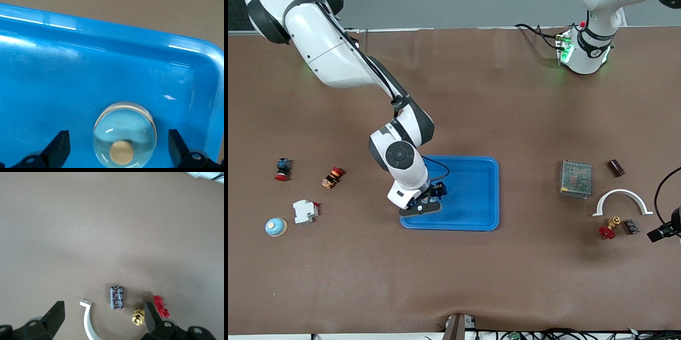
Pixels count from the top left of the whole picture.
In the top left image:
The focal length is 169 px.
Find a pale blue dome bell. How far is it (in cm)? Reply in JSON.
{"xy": [124, 137], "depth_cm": 14.1}
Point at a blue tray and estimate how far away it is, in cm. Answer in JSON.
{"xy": [222, 96], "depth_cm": 14.3}
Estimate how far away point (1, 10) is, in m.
0.146
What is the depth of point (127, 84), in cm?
17.6
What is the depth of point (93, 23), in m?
0.144
